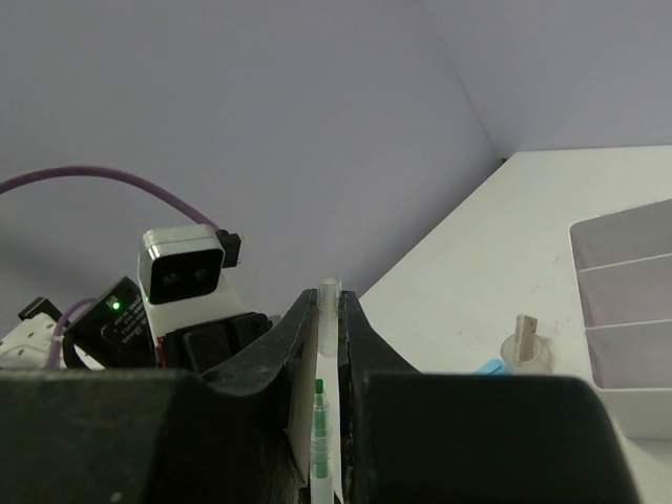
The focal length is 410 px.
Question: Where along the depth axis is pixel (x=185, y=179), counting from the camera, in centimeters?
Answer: 68.8cm

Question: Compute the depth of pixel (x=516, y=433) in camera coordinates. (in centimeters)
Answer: 3.0cm

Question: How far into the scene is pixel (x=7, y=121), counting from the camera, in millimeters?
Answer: 579mm

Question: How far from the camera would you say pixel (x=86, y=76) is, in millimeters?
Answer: 606mm

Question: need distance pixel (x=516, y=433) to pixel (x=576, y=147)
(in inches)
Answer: 33.3in

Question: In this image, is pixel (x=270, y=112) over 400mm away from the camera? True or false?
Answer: true

